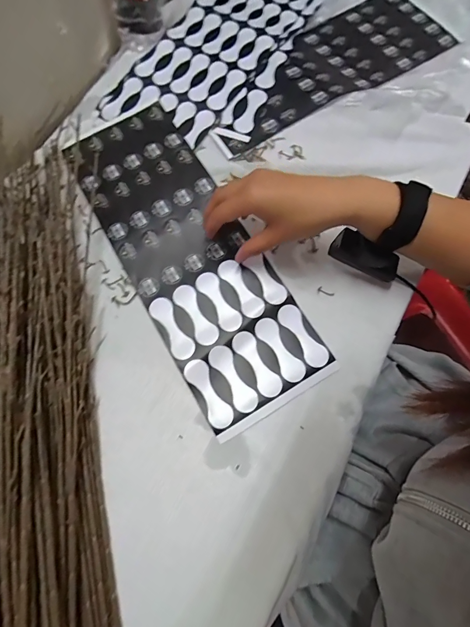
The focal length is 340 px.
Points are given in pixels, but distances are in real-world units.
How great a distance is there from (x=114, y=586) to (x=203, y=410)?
16.8cm

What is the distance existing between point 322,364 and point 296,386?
0.04 meters

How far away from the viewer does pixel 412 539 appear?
8.35 inches

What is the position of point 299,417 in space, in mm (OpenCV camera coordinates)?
(66, 105, 341)

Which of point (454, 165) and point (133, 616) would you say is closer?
point (133, 616)

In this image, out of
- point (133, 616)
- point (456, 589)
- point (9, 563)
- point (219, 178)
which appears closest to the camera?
point (456, 589)

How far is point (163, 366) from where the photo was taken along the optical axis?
35.2cm

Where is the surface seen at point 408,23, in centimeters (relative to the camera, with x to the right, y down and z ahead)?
(26.1, -43.7, 50.8)

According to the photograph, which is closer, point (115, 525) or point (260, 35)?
point (115, 525)

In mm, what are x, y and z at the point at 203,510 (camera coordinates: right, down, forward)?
(-31, 190, 325)

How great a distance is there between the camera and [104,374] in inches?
13.73

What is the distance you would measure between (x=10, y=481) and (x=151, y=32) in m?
0.58

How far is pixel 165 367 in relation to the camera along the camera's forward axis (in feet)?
1.15

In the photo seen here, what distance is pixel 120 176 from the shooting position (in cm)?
41.7

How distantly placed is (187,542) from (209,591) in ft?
0.15

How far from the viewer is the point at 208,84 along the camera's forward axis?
0.45 meters

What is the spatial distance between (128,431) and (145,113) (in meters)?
0.39

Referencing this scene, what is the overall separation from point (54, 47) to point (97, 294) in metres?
0.34

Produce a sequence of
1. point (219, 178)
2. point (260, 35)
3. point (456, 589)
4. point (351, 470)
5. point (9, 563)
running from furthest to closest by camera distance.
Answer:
point (260, 35) > point (219, 178) > point (351, 470) > point (9, 563) > point (456, 589)

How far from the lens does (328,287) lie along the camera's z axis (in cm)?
37.8

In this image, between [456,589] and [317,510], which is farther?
[317,510]

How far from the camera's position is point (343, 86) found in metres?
0.46

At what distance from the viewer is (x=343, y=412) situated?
342 mm
